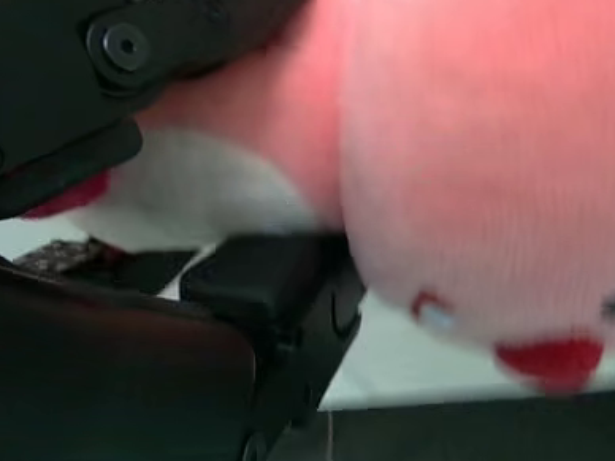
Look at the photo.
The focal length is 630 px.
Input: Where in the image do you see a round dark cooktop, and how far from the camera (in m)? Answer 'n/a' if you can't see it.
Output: n/a
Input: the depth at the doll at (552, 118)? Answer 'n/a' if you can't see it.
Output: 0.092 metres
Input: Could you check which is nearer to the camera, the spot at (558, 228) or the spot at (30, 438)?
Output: the spot at (30, 438)
